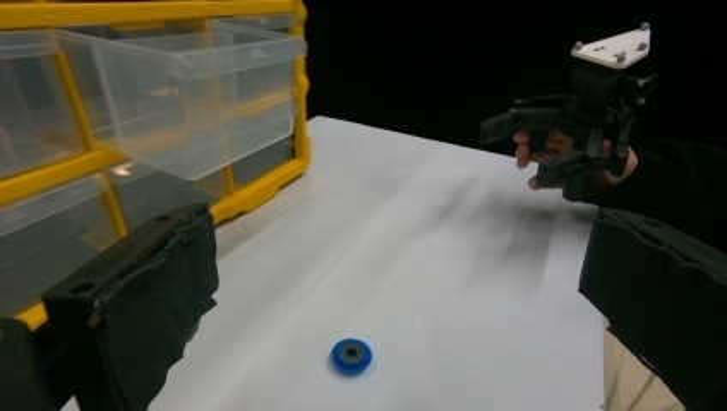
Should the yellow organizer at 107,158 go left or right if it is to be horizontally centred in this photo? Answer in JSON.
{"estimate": "right"}

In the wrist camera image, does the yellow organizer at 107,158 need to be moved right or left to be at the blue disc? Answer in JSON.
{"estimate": "right"}

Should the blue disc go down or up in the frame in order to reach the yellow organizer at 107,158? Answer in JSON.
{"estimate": "up"}

